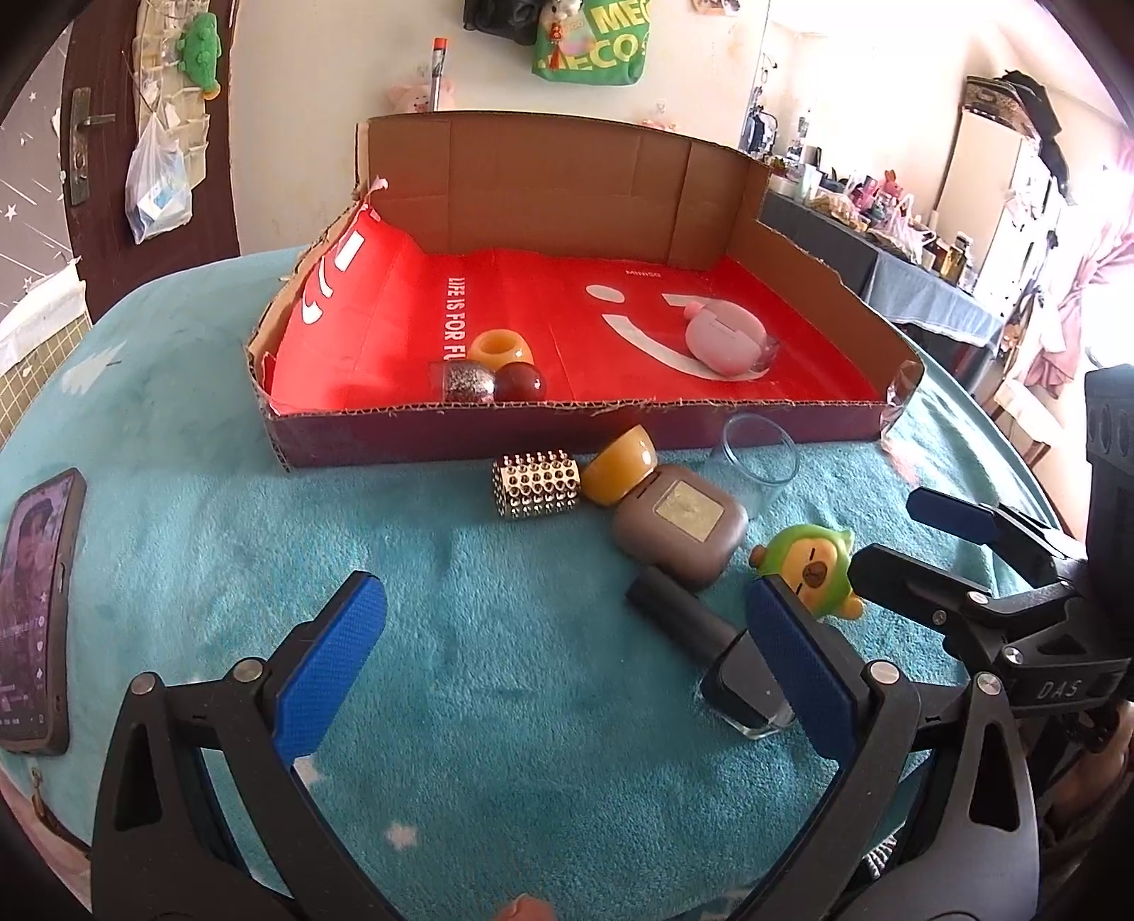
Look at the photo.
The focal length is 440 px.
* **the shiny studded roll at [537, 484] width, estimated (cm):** 3.3
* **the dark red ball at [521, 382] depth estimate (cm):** 20.0
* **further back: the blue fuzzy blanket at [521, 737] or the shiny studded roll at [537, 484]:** shiny studded roll
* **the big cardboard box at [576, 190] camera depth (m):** 0.338
